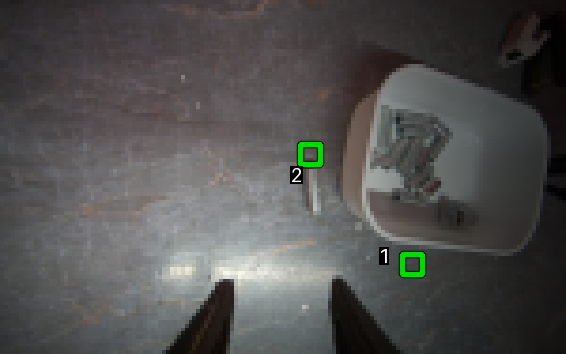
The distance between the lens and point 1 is 28 cm.
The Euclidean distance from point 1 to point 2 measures 21 cm.
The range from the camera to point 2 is 24 cm.
